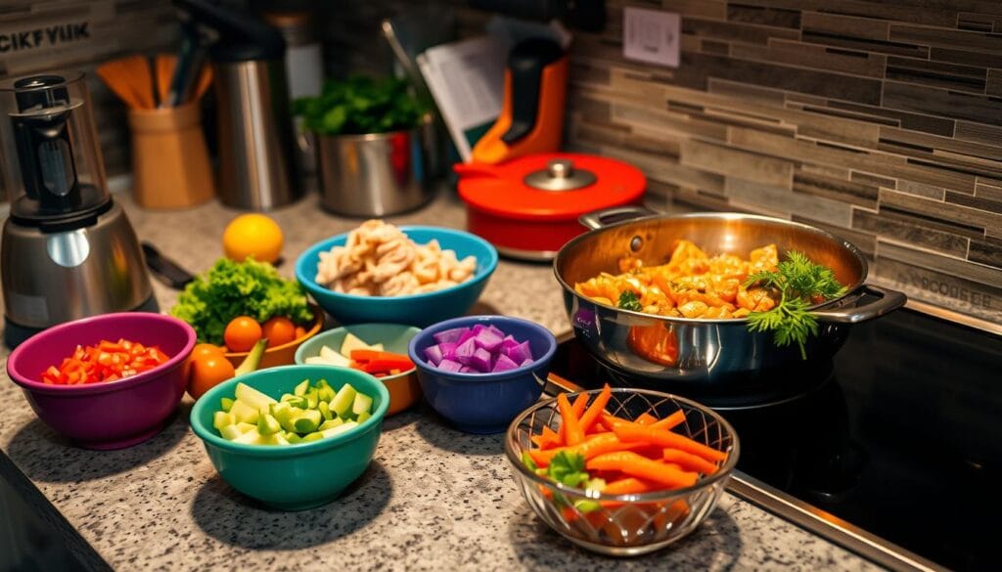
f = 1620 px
the teal bowl at pixel (408,302) depth from viewpoint (feet): 4.9
the clear glass bowl at pixel (623,509) depth estimate (feet): 3.9
depth to the teal bowl of diced cucumber at pixel (293,431) (feet): 4.3
